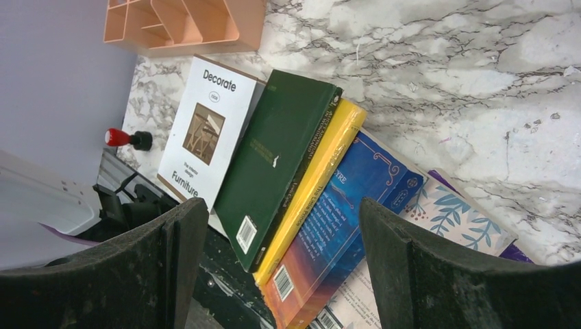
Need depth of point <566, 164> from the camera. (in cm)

approx. 23.9 cm

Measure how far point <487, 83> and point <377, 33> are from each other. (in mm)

approx. 129 mm

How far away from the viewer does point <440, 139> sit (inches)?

approx. 11.6 in

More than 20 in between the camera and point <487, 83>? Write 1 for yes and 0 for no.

0

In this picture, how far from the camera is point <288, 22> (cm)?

approx. 41.3 cm

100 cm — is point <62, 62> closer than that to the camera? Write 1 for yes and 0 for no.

1

